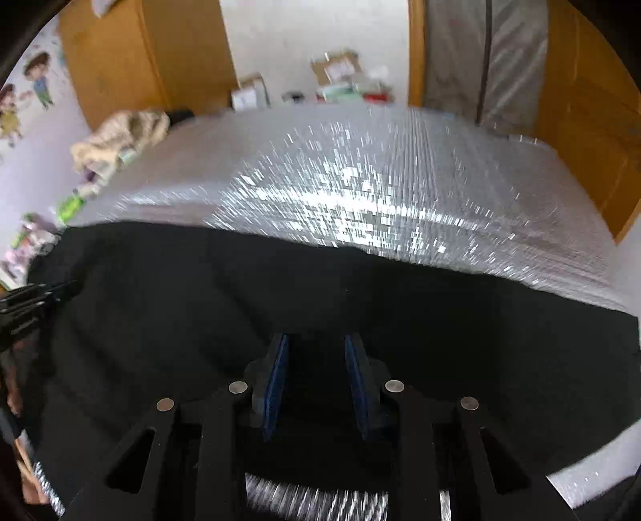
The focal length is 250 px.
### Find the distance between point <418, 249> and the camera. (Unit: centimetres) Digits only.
17.7

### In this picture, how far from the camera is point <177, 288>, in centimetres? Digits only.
17.1

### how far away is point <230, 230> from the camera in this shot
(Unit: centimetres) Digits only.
21.1

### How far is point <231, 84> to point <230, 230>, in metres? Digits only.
1.379

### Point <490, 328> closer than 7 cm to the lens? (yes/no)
no

